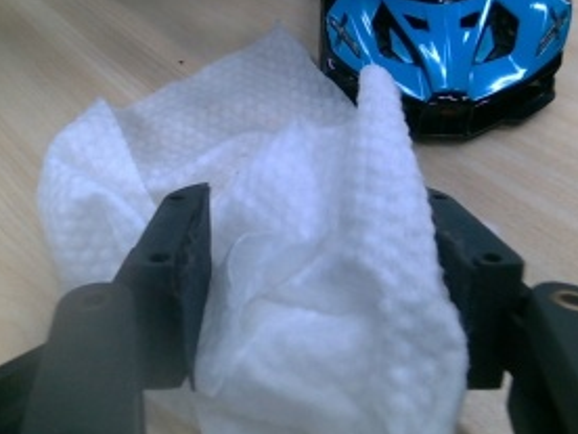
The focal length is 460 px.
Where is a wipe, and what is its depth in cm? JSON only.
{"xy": [334, 355], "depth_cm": 7.4}
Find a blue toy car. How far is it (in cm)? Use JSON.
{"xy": [447, 9], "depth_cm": 12.5}
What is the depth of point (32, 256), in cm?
11.8
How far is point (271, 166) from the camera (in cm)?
10.2
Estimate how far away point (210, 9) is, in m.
0.168
